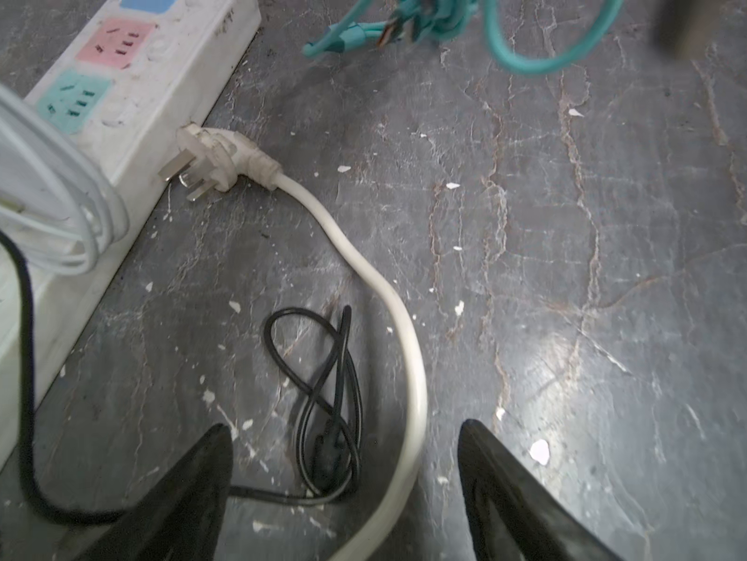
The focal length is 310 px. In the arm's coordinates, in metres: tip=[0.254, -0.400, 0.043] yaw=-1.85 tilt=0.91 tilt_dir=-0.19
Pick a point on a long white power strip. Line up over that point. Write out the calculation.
Long white power strip: pixel (151, 59)
Spot straight below the gripper: (353, 440)
Gap right in the image: about -0.104 m
Gap up in the image: about 0.171 m
Image right, in the arm's axes = (cos(yaw), sin(yaw)) = (cos(-1.85), sin(-1.85)) = (-0.276, -0.961)
Image up, in the arm's axes = (-sin(yaw), cos(yaw)) = (0.961, -0.276)
Move = gap right * image right + gap up * image up = -0.104 * (-0.276, -0.961) + 0.171 * (0.961, -0.276) = (0.193, 0.053) m
Goal = tip + move = (0.254, -0.400) + (0.193, 0.053) = (0.447, -0.347) m
Distance to move = sqrt(0.193^2 + 0.053^2) = 0.200 m
Lined up to begin with (within 0.02 m)? 0.200 >= 0.02, so no
